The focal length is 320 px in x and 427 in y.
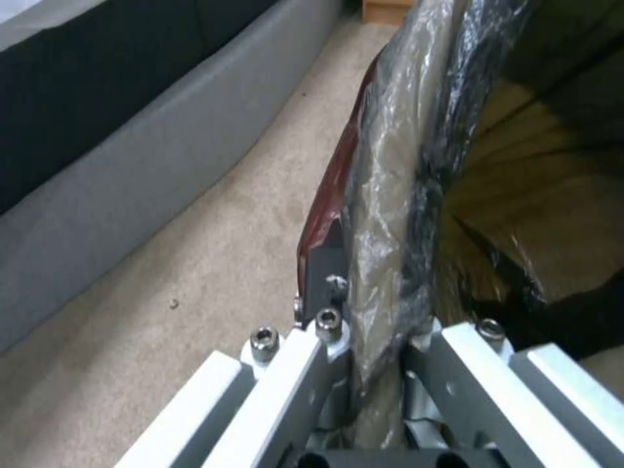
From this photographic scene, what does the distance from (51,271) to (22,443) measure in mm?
188

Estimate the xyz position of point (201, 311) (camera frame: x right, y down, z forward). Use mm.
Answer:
(-178, 92, 515)

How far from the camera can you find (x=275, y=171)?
0.699 metres

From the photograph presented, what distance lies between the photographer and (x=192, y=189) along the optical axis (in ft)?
2.118

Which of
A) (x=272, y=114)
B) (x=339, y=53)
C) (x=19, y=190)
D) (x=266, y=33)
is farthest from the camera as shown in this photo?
(x=339, y=53)

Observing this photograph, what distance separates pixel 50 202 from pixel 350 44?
872mm

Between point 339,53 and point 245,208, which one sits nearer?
point 245,208

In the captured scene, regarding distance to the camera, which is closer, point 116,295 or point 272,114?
point 116,295

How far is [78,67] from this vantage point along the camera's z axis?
1.369 ft

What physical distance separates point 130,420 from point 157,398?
0.038 metres

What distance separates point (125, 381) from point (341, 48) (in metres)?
0.905

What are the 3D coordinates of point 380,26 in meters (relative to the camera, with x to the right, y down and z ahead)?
(0.236, -0.536, 1.076)

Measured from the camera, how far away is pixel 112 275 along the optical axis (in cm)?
57.6

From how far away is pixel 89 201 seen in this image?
496 millimetres

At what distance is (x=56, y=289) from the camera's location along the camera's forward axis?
0.525 meters

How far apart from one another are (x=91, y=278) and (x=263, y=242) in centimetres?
31.0

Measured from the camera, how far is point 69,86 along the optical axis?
41.6cm

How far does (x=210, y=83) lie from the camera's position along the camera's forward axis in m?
0.589

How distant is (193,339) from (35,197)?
26.4 centimetres

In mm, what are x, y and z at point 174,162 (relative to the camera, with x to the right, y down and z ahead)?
(-254, -103, 587)

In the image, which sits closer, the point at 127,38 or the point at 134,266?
the point at 127,38

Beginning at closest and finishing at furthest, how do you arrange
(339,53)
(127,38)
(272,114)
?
(127,38)
(272,114)
(339,53)

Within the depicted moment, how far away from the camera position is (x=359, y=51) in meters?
0.991
